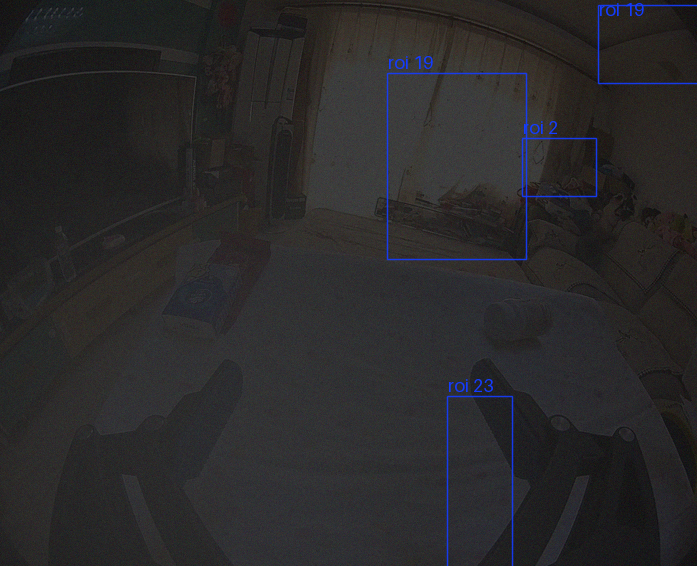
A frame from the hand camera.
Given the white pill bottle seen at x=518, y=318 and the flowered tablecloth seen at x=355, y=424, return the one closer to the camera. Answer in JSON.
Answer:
{"value": "flowered tablecloth"}
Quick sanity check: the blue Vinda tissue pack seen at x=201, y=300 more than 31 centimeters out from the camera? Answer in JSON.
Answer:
{"value": false}
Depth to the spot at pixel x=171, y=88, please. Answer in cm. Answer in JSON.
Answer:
{"value_cm": 114.7}
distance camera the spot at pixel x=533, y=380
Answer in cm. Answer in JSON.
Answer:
{"value_cm": 22.2}
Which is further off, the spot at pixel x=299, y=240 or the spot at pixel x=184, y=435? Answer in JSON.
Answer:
{"value": "spot at pixel x=299, y=240"}
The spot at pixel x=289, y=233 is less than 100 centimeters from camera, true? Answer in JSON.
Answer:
{"value": false}
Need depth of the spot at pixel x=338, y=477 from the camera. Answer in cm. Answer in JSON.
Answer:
{"value_cm": 13.9}
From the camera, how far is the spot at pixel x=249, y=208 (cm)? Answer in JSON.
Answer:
{"value_cm": 209.1}
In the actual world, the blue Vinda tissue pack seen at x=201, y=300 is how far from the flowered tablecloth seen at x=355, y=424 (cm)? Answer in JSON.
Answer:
{"value_cm": 16.0}
